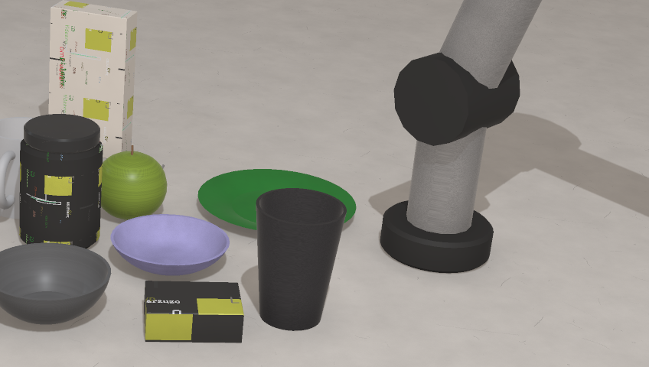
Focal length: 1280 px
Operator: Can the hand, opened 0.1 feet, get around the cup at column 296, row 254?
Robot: nope
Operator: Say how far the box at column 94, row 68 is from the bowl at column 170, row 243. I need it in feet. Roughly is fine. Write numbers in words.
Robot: one foot
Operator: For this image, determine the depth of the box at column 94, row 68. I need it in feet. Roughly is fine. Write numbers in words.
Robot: five feet
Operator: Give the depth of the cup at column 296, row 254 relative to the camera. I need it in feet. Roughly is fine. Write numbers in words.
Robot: four feet
